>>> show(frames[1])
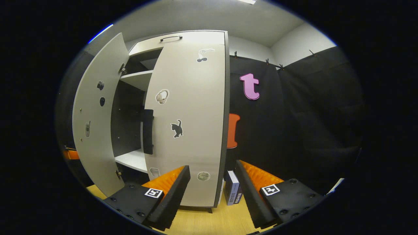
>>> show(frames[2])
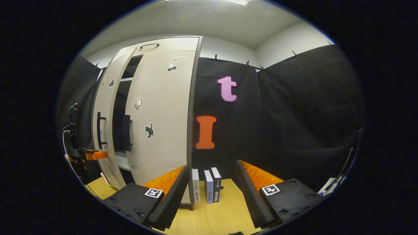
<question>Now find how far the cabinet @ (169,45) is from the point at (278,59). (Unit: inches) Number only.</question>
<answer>60.8</answer>
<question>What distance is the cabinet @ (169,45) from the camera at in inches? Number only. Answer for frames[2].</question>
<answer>14.9</answer>
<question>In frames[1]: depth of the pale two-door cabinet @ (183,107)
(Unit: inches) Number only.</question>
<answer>12.5</answer>
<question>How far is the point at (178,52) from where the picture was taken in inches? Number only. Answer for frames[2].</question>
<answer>15.0</answer>
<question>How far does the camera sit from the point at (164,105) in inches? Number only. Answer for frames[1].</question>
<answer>12.4</answer>
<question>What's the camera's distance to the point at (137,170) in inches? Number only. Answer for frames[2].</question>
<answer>12.4</answer>
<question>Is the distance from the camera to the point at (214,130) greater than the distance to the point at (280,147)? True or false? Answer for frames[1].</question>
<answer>false</answer>
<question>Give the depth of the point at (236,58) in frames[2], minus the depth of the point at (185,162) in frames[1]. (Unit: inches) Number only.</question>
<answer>41.8</answer>
